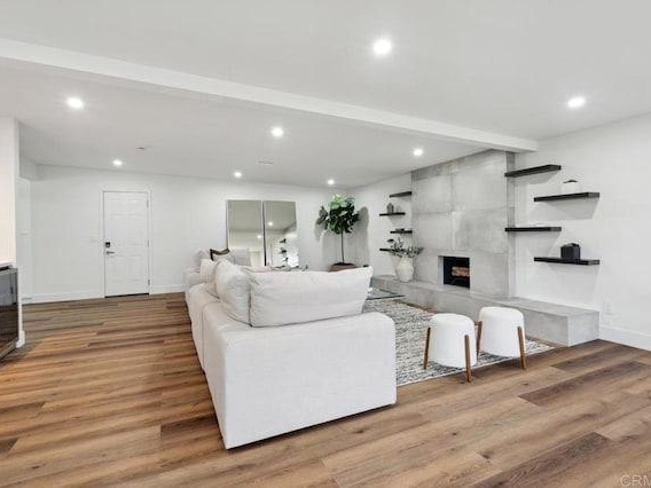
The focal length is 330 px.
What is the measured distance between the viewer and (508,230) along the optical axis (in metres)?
4.56

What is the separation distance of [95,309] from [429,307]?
525 centimetres

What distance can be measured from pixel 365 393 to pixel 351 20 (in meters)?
2.26

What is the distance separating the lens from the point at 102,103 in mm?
2944

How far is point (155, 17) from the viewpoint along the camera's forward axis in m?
1.82

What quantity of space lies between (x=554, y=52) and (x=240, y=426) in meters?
3.09

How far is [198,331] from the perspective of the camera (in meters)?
2.82

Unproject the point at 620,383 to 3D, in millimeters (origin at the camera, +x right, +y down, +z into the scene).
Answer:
(2314, 1097, 2700)

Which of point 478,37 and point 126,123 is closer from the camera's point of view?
point 478,37

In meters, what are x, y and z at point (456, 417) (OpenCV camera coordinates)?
(0.84, 1.11, 2.15)

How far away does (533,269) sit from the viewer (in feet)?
14.8

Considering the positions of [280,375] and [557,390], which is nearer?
[280,375]

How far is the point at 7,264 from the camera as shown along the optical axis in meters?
3.10

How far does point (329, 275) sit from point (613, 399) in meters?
2.22

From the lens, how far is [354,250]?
8423 mm

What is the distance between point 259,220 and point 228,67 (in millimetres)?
5076

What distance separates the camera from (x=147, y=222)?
6.33m

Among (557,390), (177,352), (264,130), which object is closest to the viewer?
(557,390)

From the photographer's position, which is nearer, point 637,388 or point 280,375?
point 280,375

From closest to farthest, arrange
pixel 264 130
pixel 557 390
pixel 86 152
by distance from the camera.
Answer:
pixel 557 390, pixel 264 130, pixel 86 152

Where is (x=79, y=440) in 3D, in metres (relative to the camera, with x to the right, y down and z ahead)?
(-1.42, 1.14, 1.82)

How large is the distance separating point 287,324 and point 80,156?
16.1ft

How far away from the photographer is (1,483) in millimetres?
1475
